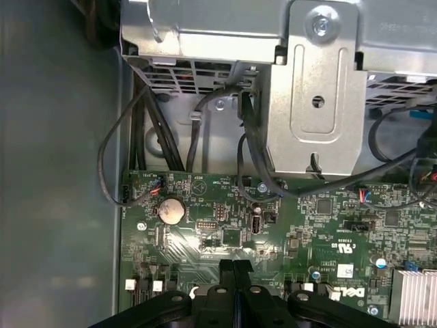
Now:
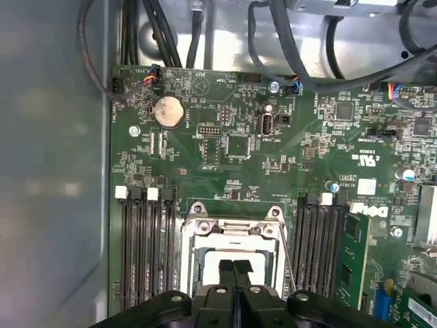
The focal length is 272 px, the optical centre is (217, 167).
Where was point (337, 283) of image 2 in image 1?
out of view
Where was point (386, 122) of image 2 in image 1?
[360, 215]
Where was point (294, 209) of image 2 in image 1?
[281, 291]
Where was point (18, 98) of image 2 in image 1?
[55, 256]
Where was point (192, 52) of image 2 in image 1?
[192, 154]
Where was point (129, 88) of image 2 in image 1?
[137, 192]
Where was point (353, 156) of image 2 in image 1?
[332, 244]
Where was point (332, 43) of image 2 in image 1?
hidden
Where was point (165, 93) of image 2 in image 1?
[168, 194]
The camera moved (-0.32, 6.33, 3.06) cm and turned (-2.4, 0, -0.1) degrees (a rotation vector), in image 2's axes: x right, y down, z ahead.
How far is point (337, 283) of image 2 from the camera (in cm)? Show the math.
In image 1: out of view, so can't triangulate
Estimated depth ≈ 19.8 cm
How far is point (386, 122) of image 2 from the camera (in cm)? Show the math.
In image 1: (360, 215)
Lens distortion: small
Corrected for the turn = (360, 215) rotated by (2.4, 0, 0.1) degrees = (359, 204)
Shift in y = 204 - 122 = 82 px
Pixels from centre = 204 - 167 = 37 px
Depth = (focal length × move down - pixels from centre × move ahead) / shift = (272 × 6.33 - 37 × 3.06) / 82 = (1721.76 - 113.22) / 82 = 1608.54 / 82 = 19.6 cm
